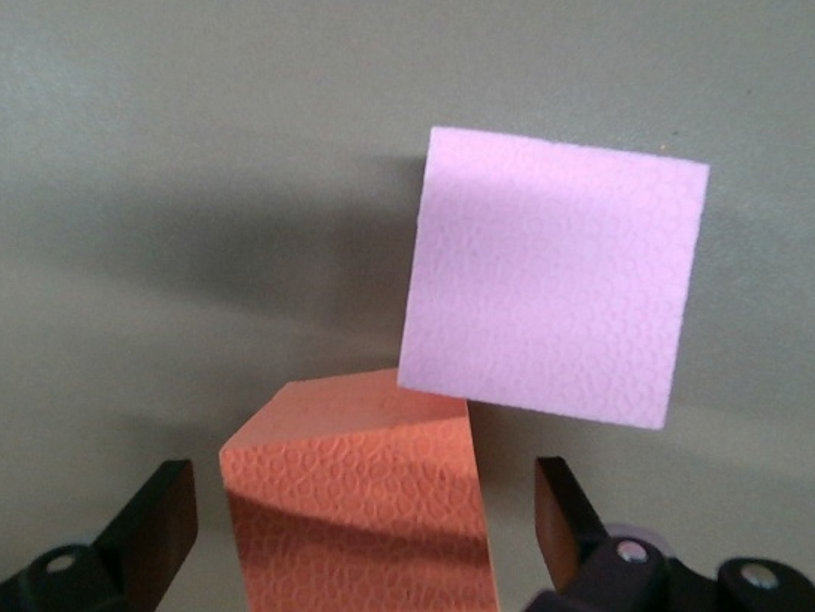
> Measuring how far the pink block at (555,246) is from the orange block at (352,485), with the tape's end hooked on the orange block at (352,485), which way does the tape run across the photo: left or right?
right
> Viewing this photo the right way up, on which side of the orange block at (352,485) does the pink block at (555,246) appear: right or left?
right
